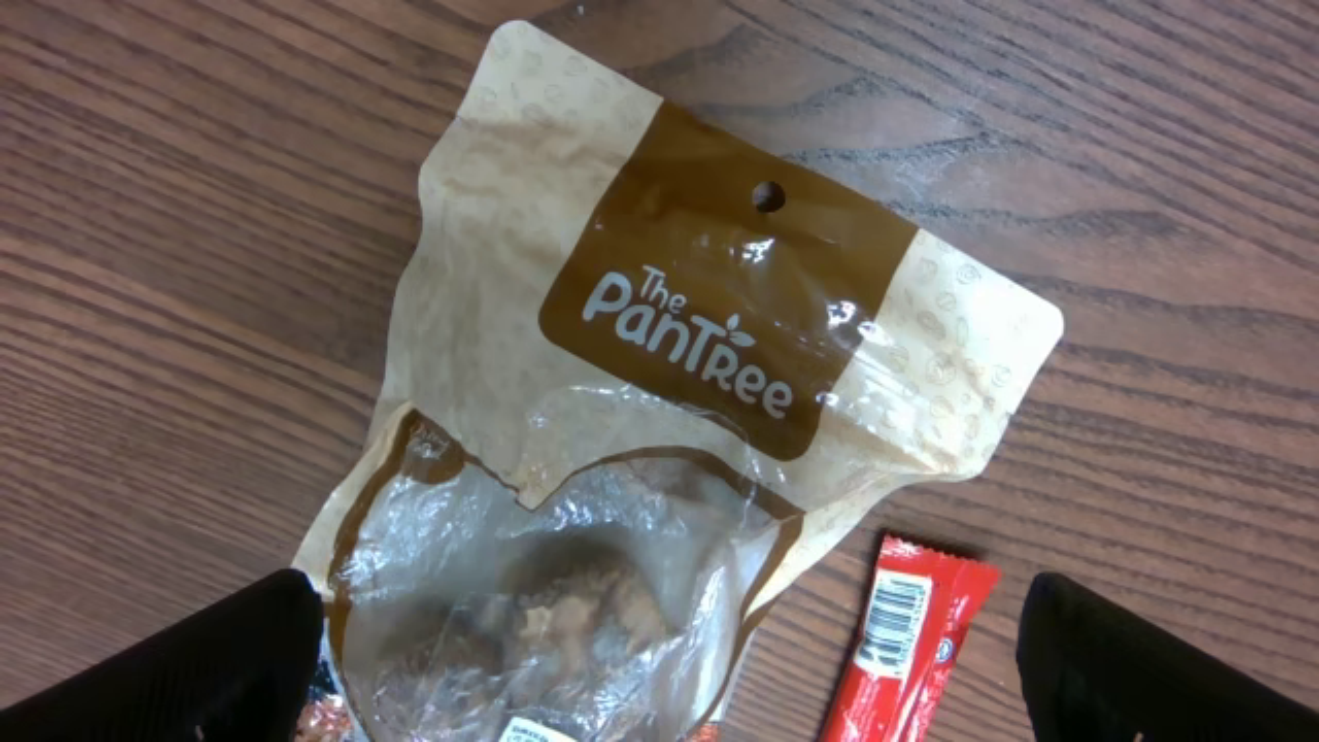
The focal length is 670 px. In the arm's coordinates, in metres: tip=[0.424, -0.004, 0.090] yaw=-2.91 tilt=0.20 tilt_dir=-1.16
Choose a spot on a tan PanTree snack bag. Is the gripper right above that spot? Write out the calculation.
Tan PanTree snack bag: at (703, 353)
Spot straight below the gripper: (667, 442)
Error right in the image ≈ 0.007 m
Error up in the image ≈ 0.022 m
Image right, in the arm's axes = (cos(yaw), sin(yaw)) = (cos(-2.91), sin(-2.91)) = (-0.973, -0.230)
Image up, in the arm's axes = (-sin(yaw), cos(yaw)) = (0.230, -0.973)
Move = error right × image right + error up × image up = 0.007 × (-0.973, -0.230) + 0.022 × (0.230, -0.973) = (-0.002, -0.023) m
New position = tip + move = (0.424, -0.004) + (-0.002, -0.023) = (0.422, -0.027) m
Distance to move = √((-0.002)² + (-0.023)²) = 0.023 m
Lined up (within 0.02 m)? 0.023 ≥ 0.02, so no
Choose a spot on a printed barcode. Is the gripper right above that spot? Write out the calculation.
Printed barcode: at (899, 596)
Spot straight below the gripper: (667, 442)
Error right in the image ≈ 0.066 m
Error up in the image ≈ -0.052 m
Image right, in the arm's axes = (cos(yaw), sin(yaw)) = (cos(-2.91), sin(-2.91)) = (-0.973, -0.230)
Image up, in the arm's axes = (-sin(yaw), cos(yaw)) = (0.230, -0.973)
Move = error right × image right + error up × image up = 0.066 × (-0.973, -0.230) + (-0.052) × (0.230, -0.973) = (-0.076, 0.035) m
New position = tip + move = (0.424, -0.004) + (-0.076, 0.035) = (0.348, 0.031) m
Distance to move = √((-0.076)² + 0.035²) = 0.084 m
Lined up (within 0.02 m)? 0.084 ≥ 0.02, so no
